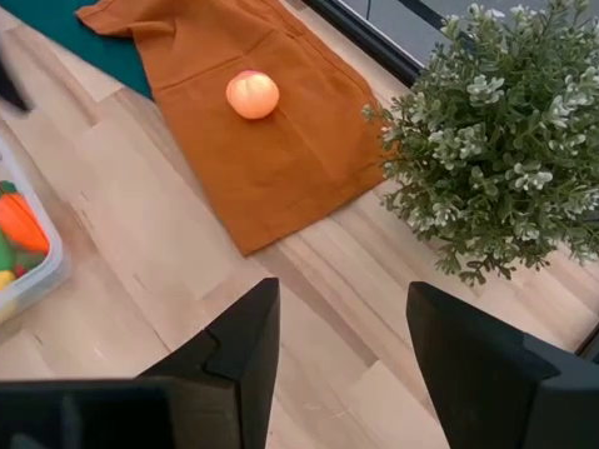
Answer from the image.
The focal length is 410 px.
- If the orange carrot were picked up and set down at the pale reddish apple, which way would it have moved across the image: left or right?
- right
- Starting at the pale reddish apple in the picture, would you move down or up to reach the orange carrot?
- down
